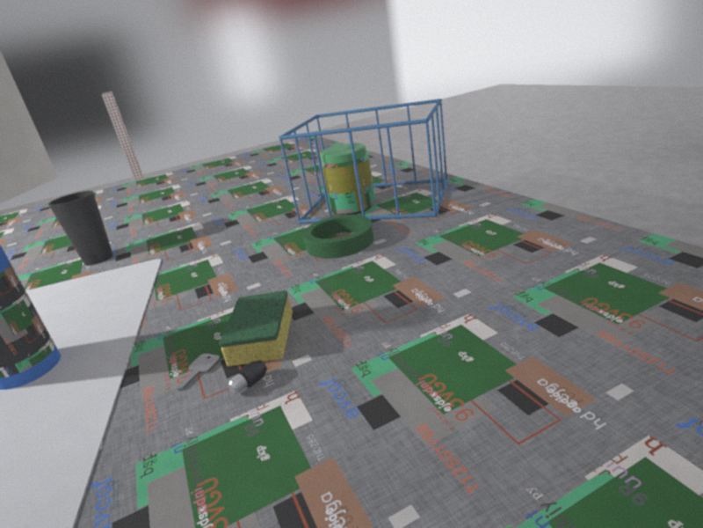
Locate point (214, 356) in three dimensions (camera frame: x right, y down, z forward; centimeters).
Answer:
(-13.6, 9.2, 46.0)

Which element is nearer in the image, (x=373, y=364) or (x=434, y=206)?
(x=373, y=364)

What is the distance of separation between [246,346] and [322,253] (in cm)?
22.3

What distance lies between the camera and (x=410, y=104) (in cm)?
79.1

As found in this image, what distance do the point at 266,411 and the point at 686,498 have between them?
0.943 feet

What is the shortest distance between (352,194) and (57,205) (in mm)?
451

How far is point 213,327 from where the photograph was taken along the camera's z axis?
517mm

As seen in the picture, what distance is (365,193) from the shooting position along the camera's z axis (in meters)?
0.756

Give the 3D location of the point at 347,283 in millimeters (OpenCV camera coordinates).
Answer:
(-5, 24, 558)

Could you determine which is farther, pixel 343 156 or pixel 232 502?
pixel 343 156

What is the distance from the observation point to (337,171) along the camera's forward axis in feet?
2.399

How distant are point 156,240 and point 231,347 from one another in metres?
0.458

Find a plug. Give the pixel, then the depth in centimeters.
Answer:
(248, 376), 40.5 centimeters

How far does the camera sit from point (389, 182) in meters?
0.870

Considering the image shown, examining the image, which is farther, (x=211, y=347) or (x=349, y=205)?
(x=349, y=205)

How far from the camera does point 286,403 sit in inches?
15.28

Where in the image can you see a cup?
(83, 226)

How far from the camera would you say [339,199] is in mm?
754

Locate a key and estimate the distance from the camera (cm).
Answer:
(199, 367), 44.8 cm

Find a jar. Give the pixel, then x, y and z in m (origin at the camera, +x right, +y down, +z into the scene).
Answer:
[346,179], at (-0.008, -0.135, 0.735)

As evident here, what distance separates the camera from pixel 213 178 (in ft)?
3.852
